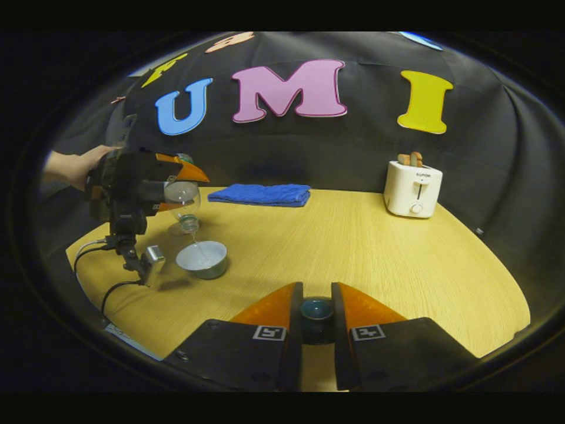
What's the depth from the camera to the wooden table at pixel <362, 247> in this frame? 13.1 inches
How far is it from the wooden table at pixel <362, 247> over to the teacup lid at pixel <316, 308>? 10.2 inches
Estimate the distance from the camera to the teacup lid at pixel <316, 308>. 4.3 inches
